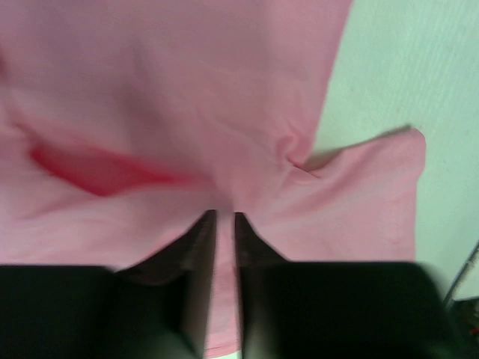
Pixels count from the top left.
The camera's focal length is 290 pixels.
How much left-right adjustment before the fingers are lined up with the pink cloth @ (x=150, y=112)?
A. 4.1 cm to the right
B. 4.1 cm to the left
B.
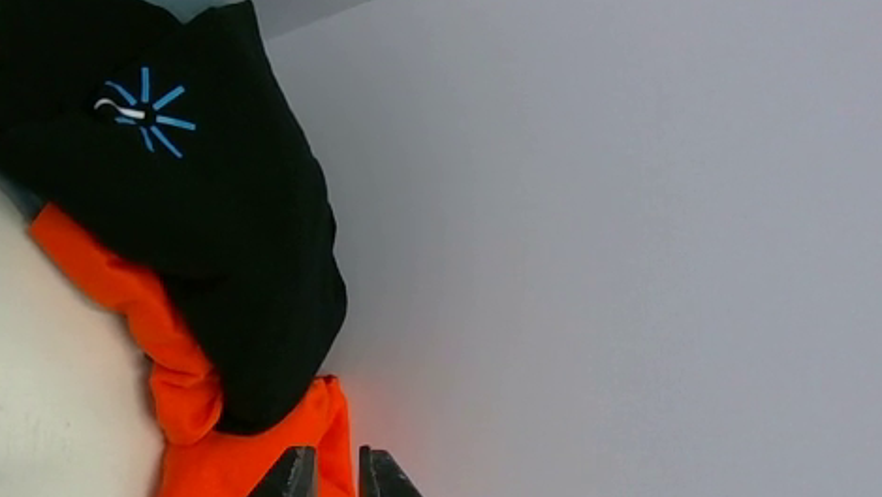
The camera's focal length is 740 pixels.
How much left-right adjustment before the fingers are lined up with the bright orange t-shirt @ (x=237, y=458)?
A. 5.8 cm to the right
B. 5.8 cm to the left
B.
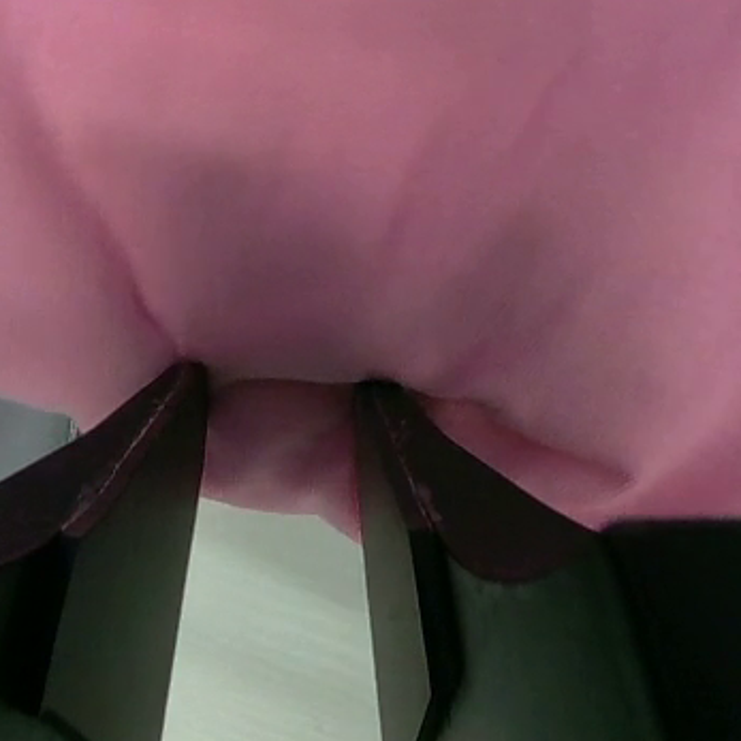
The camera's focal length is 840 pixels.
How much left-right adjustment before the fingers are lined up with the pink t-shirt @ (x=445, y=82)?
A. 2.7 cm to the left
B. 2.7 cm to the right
B.
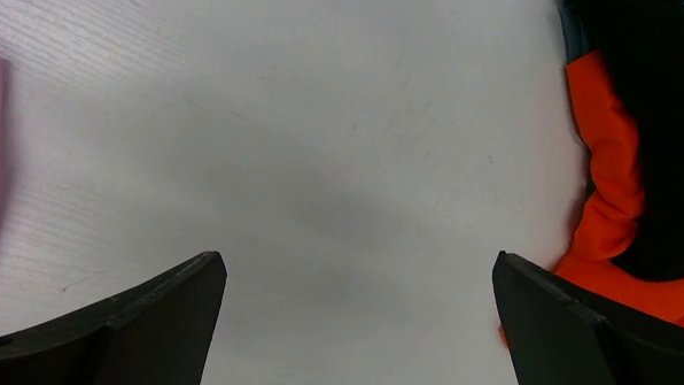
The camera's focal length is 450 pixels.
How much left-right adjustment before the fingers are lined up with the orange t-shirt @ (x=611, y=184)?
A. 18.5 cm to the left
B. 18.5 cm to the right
B.
